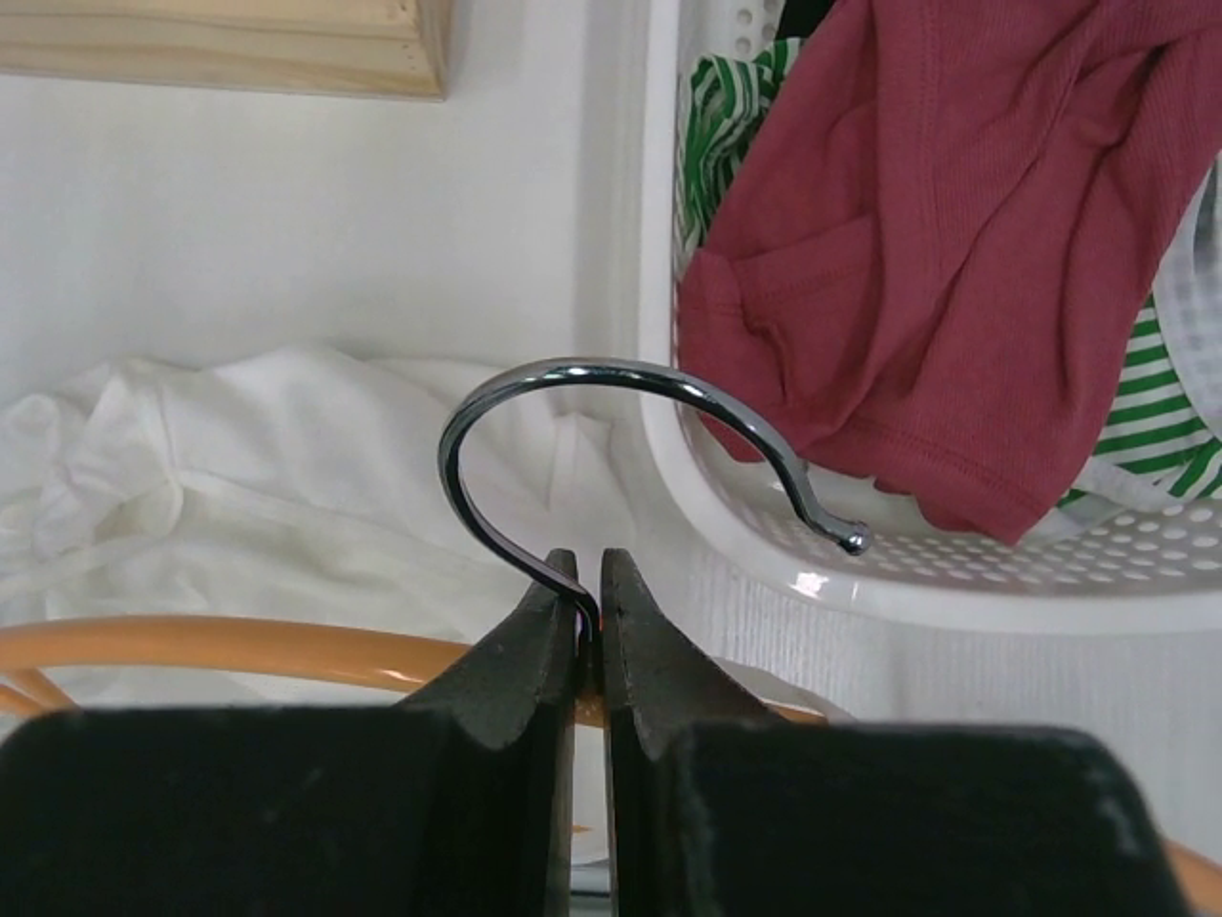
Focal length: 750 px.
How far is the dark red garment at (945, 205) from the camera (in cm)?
25.8
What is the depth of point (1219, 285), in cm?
25.7
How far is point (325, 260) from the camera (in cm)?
30.8
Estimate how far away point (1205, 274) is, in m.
0.258
